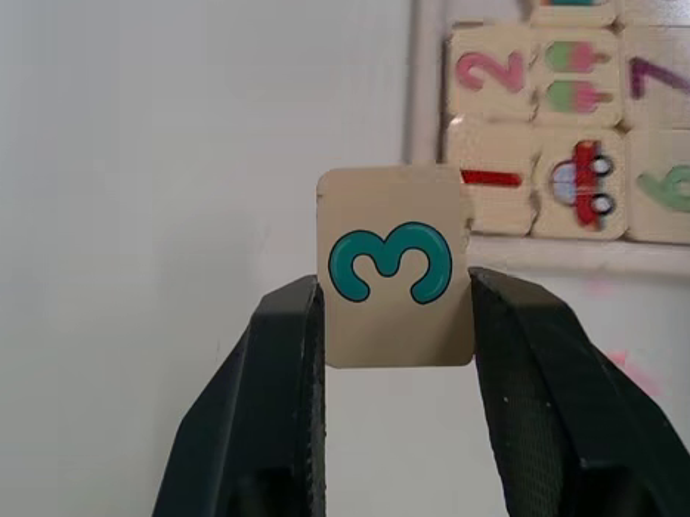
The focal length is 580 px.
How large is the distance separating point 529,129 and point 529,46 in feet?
0.097

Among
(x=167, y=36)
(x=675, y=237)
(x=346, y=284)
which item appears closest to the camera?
(x=346, y=284)

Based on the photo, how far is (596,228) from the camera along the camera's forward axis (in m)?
0.172

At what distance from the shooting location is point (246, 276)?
180mm

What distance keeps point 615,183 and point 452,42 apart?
6.9cm

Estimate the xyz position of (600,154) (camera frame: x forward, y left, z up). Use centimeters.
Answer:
(17.7, -7.9, 3.2)

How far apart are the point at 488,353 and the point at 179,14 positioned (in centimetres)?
17.1

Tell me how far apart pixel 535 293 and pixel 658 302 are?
0.106 metres

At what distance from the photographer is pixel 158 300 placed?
181mm

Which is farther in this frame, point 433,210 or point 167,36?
point 167,36

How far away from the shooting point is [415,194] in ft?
0.331

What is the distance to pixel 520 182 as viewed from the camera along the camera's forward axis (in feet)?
0.579

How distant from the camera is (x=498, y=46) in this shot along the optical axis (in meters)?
0.187

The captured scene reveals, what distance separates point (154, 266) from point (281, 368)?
0.124 metres

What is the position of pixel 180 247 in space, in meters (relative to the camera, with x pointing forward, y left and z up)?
(0.184, 0.052, 0.004)

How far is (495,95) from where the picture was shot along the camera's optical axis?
0.603 feet

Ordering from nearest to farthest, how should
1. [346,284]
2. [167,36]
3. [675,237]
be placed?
[346,284] → [675,237] → [167,36]

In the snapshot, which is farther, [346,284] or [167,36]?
[167,36]

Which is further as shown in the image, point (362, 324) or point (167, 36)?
point (167, 36)

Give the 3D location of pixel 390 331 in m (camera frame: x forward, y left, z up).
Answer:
(0.100, -0.008, -0.012)

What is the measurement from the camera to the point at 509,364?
82mm

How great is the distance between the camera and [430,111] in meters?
0.186

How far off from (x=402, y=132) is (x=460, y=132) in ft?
0.060
